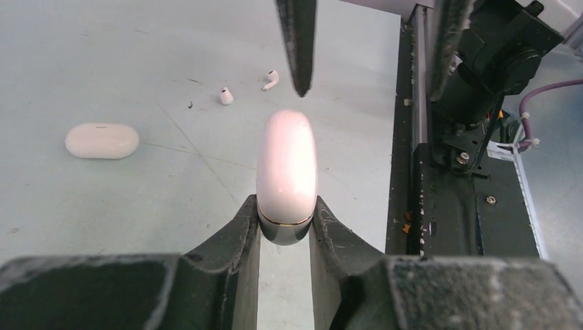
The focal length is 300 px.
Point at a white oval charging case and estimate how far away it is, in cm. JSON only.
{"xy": [286, 183], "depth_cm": 10.2}
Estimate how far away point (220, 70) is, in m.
0.406
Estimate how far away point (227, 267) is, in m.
0.062
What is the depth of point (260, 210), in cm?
10.7
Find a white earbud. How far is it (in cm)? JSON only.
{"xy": [272, 75], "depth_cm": 39.6}
